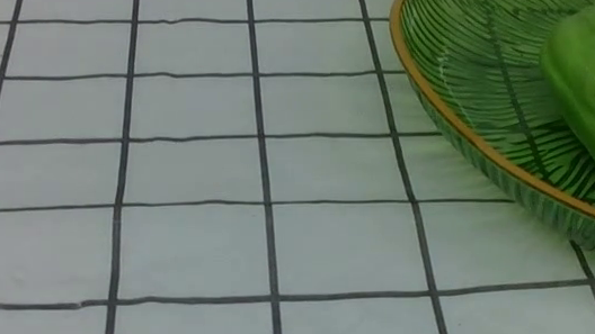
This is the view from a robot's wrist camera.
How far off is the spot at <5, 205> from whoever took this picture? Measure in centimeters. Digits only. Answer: 32.4
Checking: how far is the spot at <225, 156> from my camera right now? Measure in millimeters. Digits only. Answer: 347
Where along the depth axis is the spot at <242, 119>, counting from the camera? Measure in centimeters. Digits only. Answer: 36.4
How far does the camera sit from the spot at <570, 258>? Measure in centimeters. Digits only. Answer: 31.4
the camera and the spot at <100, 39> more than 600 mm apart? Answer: No
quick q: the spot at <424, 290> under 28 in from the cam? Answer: Yes
